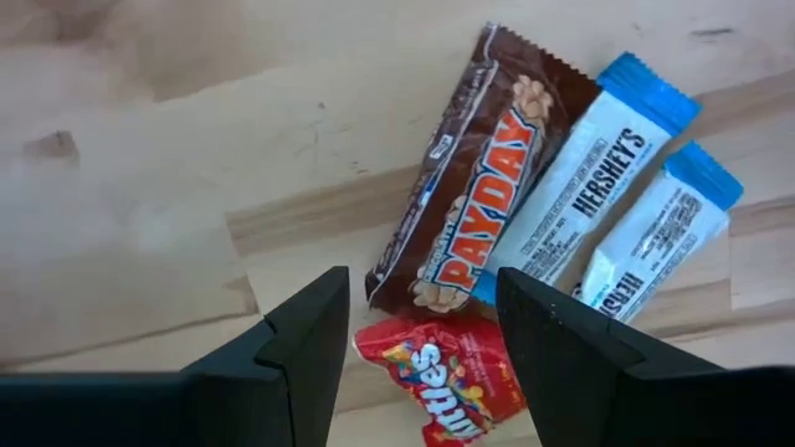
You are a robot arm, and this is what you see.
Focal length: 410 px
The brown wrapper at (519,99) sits 6.2 cm from the gripper's fingertips.
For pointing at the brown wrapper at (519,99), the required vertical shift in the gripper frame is up.
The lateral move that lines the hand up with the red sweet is 0.6 cm right.
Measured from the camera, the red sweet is 14.3 cm away.
